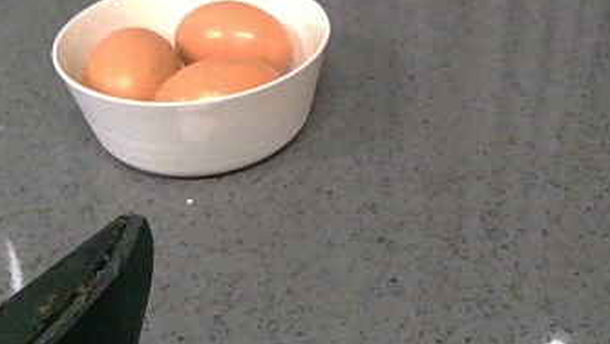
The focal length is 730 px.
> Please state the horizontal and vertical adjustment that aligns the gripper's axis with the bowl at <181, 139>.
Left 8.5 centimetres / down 9.6 centimetres.
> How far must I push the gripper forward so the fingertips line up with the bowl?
16.1 centimetres.
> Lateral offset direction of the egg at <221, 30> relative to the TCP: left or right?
Left.
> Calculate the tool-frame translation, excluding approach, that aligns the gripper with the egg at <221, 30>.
Left 8.1 centimetres / down 8.4 centimetres.
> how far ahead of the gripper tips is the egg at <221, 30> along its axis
23.3 centimetres.
